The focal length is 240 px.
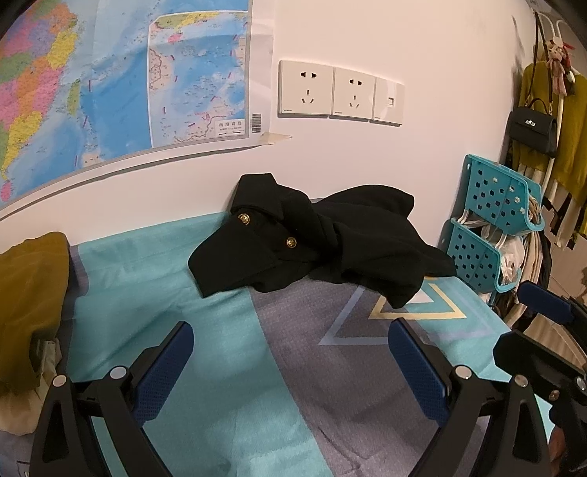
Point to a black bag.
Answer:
(534, 129)

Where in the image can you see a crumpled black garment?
(312,247)

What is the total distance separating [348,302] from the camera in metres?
0.277

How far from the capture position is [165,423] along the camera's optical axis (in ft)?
0.455

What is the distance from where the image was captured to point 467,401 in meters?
0.045

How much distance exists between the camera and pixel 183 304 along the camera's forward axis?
0.840 ft

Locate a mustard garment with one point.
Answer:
(15,310)

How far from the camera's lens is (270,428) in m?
0.151

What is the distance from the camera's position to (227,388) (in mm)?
180

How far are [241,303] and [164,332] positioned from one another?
0.097 metres

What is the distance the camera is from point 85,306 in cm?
22.8

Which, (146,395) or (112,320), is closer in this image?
(146,395)

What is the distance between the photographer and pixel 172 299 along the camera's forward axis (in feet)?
0.853

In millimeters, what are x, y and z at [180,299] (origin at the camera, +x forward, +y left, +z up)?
(261, 137, -72)

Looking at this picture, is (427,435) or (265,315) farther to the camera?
(265,315)

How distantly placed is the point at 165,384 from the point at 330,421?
0.154 meters

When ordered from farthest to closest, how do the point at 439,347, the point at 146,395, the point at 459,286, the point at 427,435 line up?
the point at 459,286
the point at 439,347
the point at 427,435
the point at 146,395

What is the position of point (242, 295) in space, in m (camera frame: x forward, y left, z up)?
(0.277, 0.061, -0.067)

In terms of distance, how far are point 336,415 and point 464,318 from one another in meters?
0.214

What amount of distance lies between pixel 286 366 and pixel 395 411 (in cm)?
11.4
